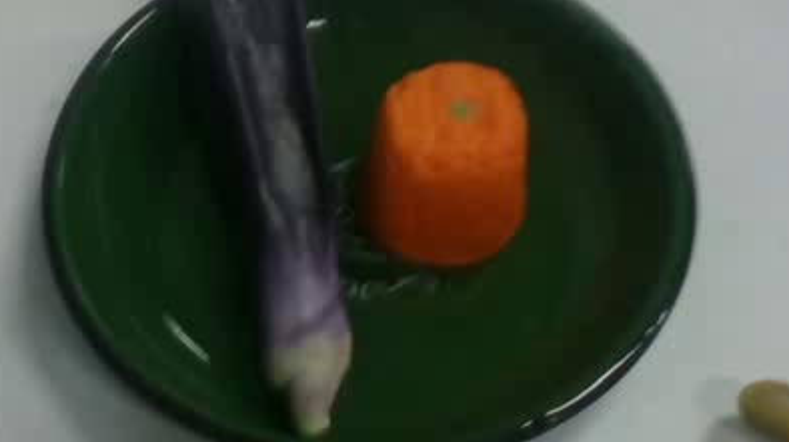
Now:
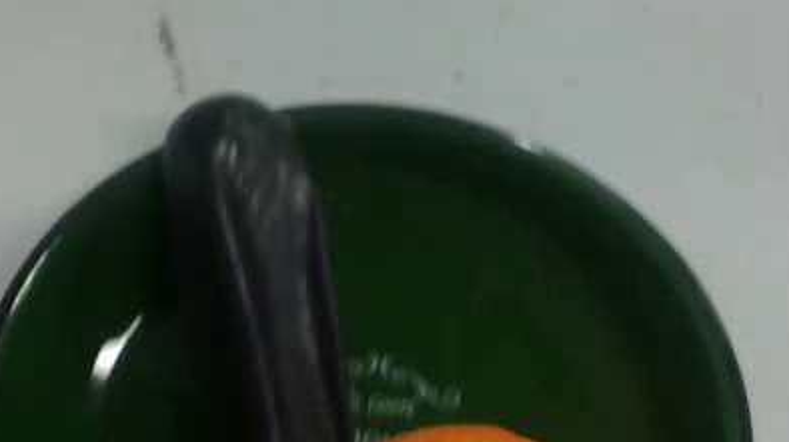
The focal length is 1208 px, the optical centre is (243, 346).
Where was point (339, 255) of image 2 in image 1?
[350, 71]
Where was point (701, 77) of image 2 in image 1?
out of view
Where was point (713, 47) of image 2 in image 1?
out of view
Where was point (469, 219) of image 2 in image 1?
[462, 35]
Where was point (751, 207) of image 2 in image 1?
[703, 24]
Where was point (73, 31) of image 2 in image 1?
out of view
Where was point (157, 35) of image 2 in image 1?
out of view
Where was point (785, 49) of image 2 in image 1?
out of view
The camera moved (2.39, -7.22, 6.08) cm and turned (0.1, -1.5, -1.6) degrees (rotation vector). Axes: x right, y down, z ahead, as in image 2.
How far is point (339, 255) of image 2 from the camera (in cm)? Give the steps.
Match in image 1: (350, 71)
Lens distortion: small
With the camera's turn undone = (350, 71) rotated by (-0.1, 1.5, 1.6) degrees = (390, 76)
Parallax in y = 76 - 255 = -179 px
Pixels from centre = 76 - 346 = -270 px
Depth = (focal length × move down - pixels from centre × move ahead) / parallax = (1208 × (-7.22) - (-270) × 6.08) / (-179) = (-8721.76 - (-1641.6)) / (-179) = -7080.16 / (-179) = 39.6 cm
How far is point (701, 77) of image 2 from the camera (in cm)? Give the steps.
Match in image 1: out of view, so can't triangulate
Estimated depth ≈ 43.5 cm
